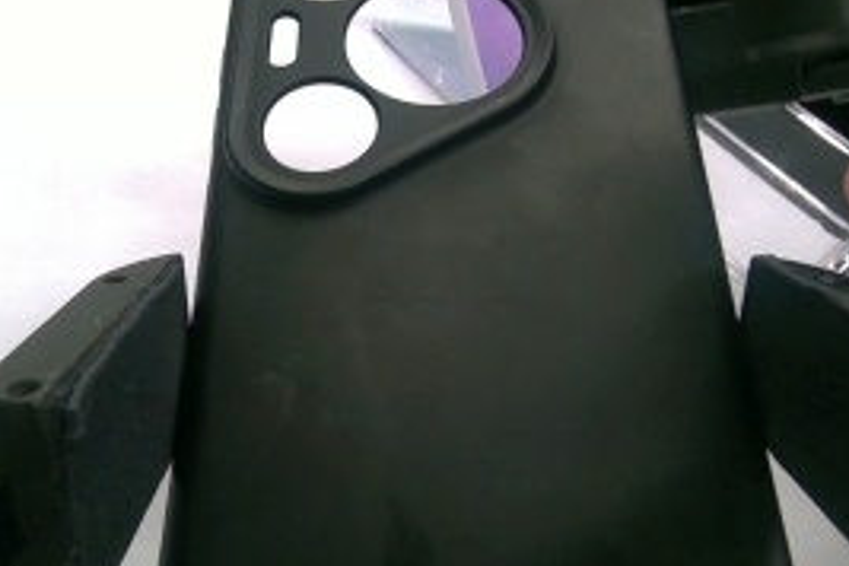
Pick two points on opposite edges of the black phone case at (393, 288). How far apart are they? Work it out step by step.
Actual span: about 7.2 cm
Endpoints: (197, 287), (725, 290)
Span in pixels = sqrt((725 - 197)^2 + (290 - 287)^2) = 528 px
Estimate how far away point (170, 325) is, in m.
0.089
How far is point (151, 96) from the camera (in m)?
0.257
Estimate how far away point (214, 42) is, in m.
0.305
